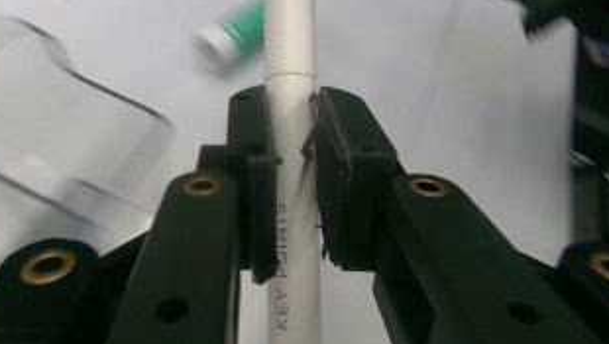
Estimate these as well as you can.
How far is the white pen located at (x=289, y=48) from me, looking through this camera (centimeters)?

10.2 centimeters

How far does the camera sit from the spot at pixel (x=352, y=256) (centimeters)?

9.1 centimeters

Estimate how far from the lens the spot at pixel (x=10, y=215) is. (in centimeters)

19.6 centimeters

